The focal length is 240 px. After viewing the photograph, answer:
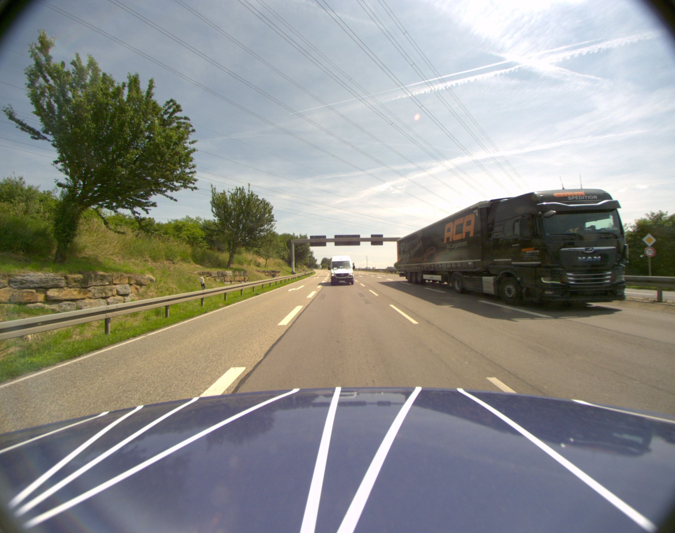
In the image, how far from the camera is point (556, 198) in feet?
23.0

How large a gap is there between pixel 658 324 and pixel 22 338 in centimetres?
1362

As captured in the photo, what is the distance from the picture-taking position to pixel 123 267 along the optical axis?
11.1 meters

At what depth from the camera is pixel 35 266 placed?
7.47 m

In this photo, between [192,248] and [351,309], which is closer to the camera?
[351,309]

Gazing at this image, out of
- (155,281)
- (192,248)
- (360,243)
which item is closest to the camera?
(155,281)

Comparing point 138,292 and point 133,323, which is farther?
point 138,292

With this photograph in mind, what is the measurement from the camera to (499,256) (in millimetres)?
8651

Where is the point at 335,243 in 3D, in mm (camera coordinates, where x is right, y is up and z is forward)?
(-555, 4605, 43418)

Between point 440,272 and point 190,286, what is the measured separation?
14326 millimetres

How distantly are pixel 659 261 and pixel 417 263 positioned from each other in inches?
1497

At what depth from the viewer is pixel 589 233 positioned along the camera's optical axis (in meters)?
7.03

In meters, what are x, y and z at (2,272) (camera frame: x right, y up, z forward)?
(-8.54, -0.08, 6.03)

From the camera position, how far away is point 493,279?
10.2m

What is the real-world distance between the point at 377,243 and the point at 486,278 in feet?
112

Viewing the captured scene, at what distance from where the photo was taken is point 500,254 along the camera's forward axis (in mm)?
8431

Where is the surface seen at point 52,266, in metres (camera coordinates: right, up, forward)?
(-9.86, 0.08, 8.16)

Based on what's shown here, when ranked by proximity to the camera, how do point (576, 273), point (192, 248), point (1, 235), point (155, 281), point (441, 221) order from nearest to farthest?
point (576, 273)
point (1, 235)
point (155, 281)
point (441, 221)
point (192, 248)

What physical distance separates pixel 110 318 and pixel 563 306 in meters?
12.1

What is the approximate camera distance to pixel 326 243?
4428 cm

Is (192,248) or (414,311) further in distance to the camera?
(192,248)

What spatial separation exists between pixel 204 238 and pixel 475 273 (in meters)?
22.9

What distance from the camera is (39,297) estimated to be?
250 inches
